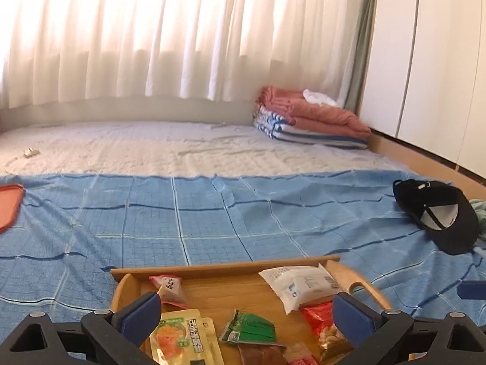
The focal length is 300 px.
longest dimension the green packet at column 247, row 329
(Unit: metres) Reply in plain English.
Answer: In the real world, the longest dimension of the green packet at column 247, row 329 is about 0.057 m.
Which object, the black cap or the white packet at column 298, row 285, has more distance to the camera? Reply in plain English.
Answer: Given the black cap and the white packet at column 298, row 285, the farther one from the lens is the black cap.
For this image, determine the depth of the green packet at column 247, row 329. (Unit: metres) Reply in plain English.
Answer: In this image, the depth of the green packet at column 247, row 329 is roughly 0.328 m.
